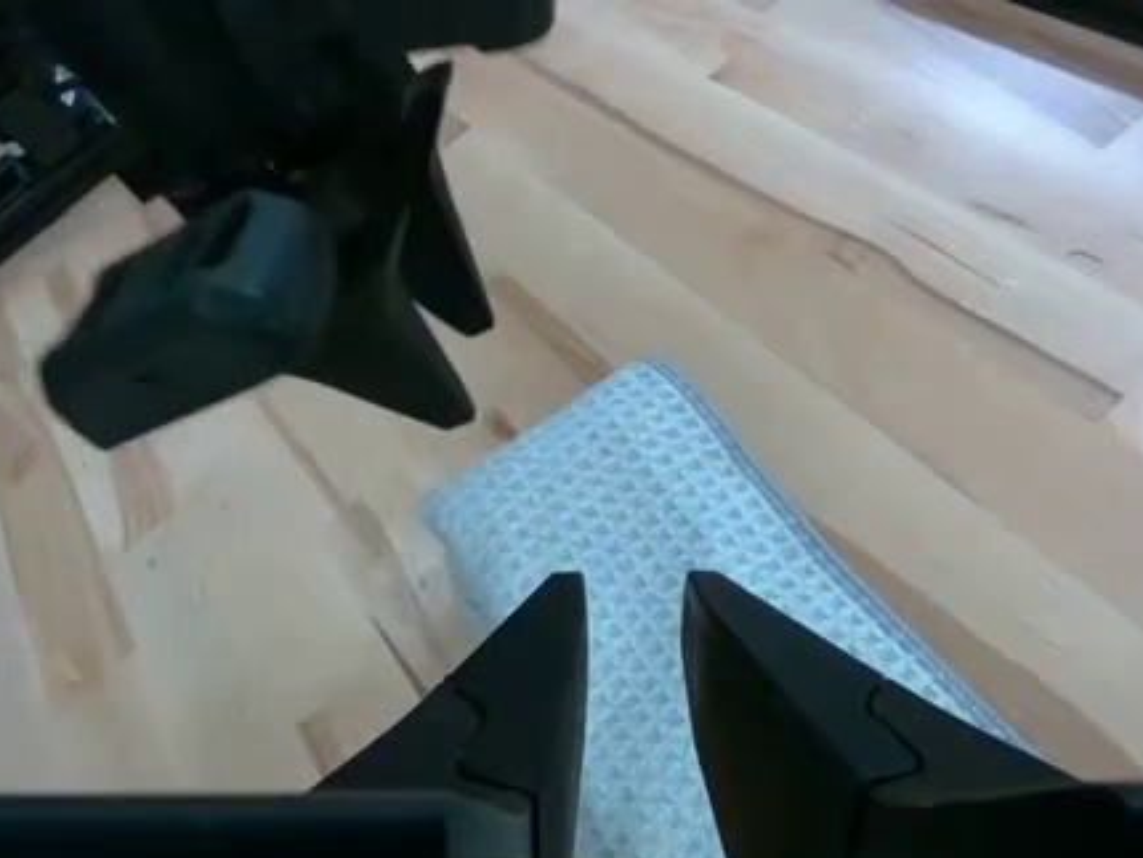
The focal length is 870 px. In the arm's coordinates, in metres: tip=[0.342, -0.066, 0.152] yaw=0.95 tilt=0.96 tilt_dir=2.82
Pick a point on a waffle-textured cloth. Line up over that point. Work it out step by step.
Waffle-textured cloth: at (628, 495)
Where the gripper would land: (829, 823)
Error right in the image ≈ -0.051 m
Error up in the image ≈ 0.109 m
Image right, in the arm's axes = (cos(yaw), sin(yaw)) = (cos(0.95), sin(0.95)) = (0.582, 0.813)
Image up, in the arm's axes = (-sin(yaw), cos(yaw)) = (-0.813, 0.582)
Move = error right × image right + error up × image up = -0.051 × (0.582, 0.813) + 0.109 × (-0.813, 0.582) = (-0.118, 0.022) m
Target = tip + move = (0.342, -0.066) + (-0.118, 0.022) = (0.224, -0.044) m
Distance to move = √((-0.118)² + 0.022²) = 0.120 m
Lined up before the move (within 0.02 m)? 0.120 ≥ 0.02, so no
